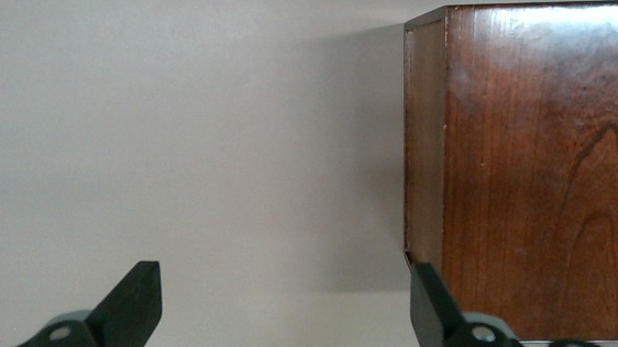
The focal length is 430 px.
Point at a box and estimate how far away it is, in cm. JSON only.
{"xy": [539, 164], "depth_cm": 40.9}
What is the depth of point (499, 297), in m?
0.432
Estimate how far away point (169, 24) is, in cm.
60.9
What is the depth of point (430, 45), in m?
0.456
